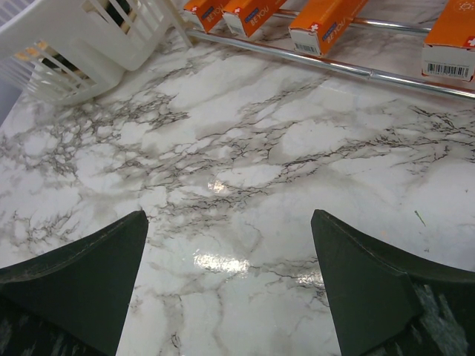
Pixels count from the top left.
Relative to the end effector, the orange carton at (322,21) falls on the right.
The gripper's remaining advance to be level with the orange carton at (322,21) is 206 mm.
